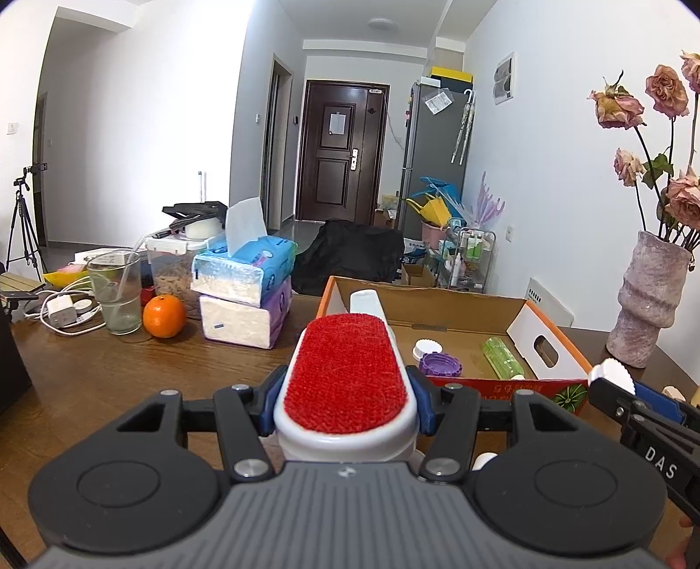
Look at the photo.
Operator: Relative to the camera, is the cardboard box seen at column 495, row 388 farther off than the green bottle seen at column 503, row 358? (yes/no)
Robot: no
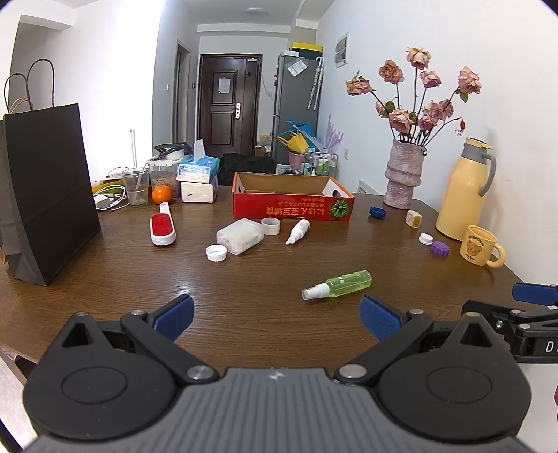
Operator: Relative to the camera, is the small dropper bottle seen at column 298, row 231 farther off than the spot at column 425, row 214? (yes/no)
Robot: no
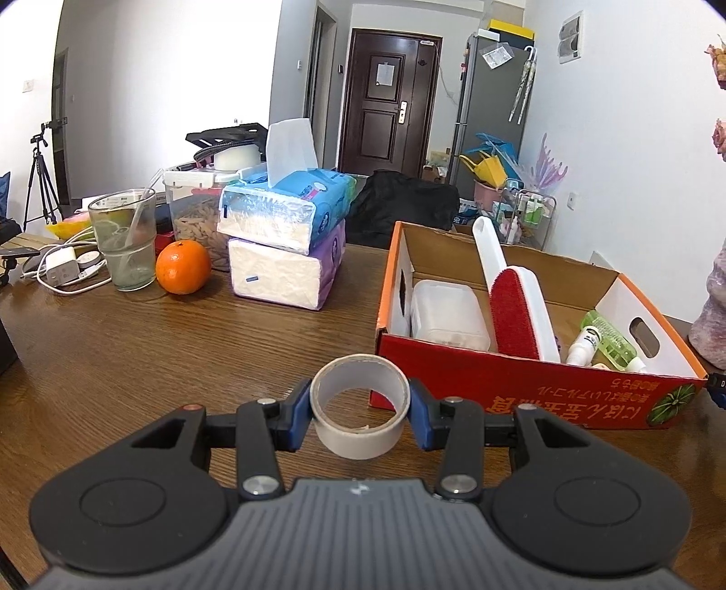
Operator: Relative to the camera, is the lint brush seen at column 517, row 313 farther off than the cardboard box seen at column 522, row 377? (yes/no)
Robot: yes
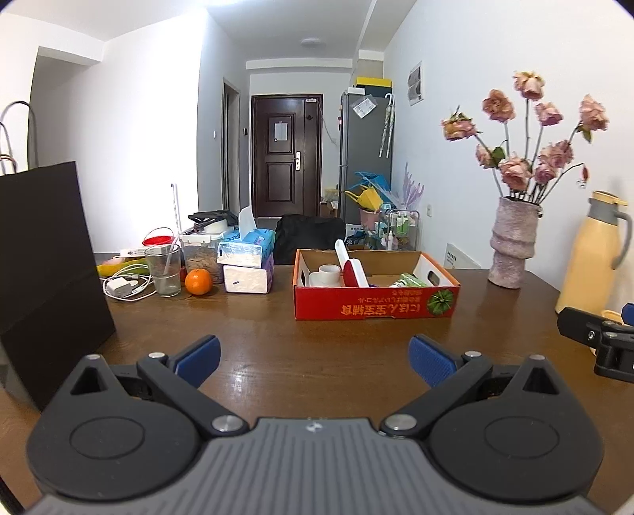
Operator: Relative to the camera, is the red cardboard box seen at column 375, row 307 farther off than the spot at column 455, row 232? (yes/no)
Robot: no
